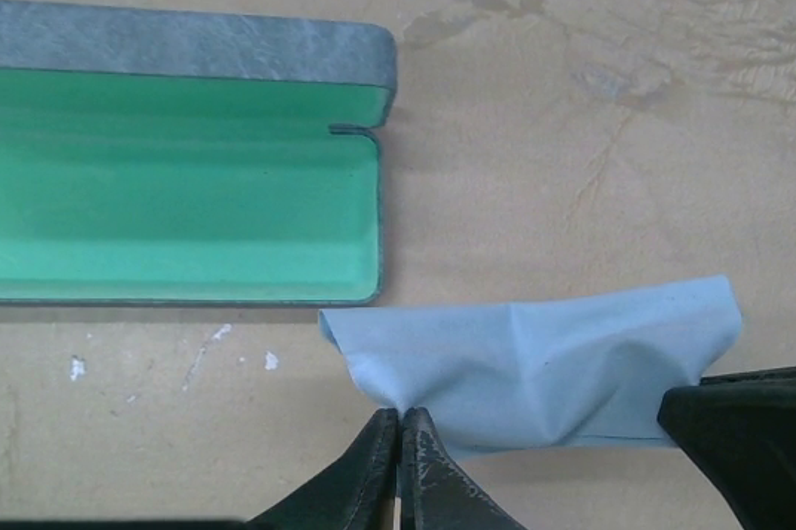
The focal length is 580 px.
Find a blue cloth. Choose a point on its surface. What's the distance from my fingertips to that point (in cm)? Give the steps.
Where the fingertips would meet: at (401, 421), depth ≈ 14.8 cm
Blue cloth: at (545, 364), depth ≈ 16.1 cm
Ahead = object depth - fingertip depth = 16.1 - 14.8 = 1.3 cm
Right of the fingertips ≈ 3.9 cm
Down from the fingertips ≈ -1.4 cm
Straight-line distance = √(ahead² + right² + down²) = √(1.3² + 3.9² + (-1.4)²) = 4.3 cm
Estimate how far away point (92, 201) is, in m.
0.218
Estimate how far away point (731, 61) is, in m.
0.261
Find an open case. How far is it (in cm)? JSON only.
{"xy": [174, 45], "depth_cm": 14.6}
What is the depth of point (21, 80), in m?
0.152
